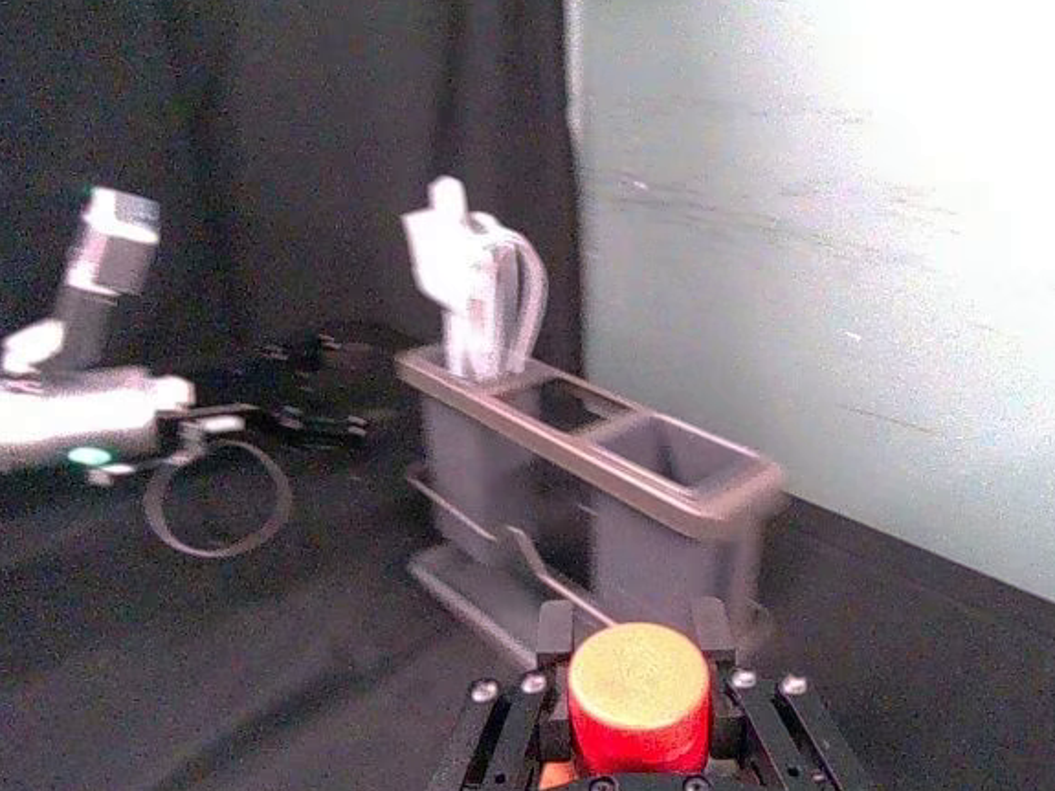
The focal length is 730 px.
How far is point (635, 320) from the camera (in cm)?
106.8
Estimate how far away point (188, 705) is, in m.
0.39
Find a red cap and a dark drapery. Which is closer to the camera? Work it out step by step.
Red cap: pixel (639, 678), depth: about 13.3 cm
Dark drapery: pixel (276, 77), depth: about 85.1 cm
Comparison: 13.3 < 85.1
Answer: red cap
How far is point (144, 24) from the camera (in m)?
0.76
